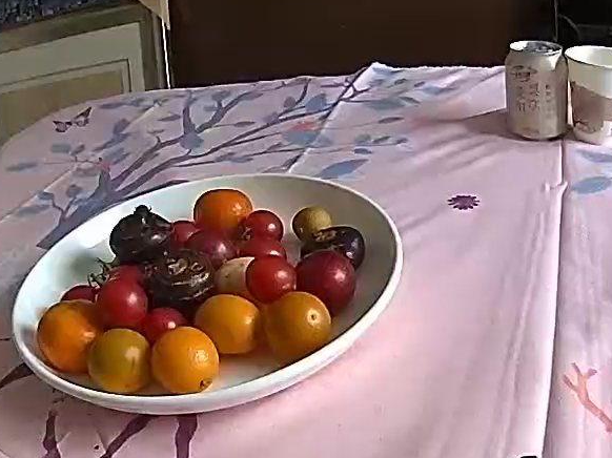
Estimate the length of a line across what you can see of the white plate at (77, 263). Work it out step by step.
True size ≈ 25.2 cm
Opposite edges: (13, 330), (401, 259)
Size in the image = √((401 - 13)² + (330 - 259)²) = 394 px
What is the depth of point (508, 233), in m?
0.454
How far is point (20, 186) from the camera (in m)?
0.699
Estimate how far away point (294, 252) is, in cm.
47.0
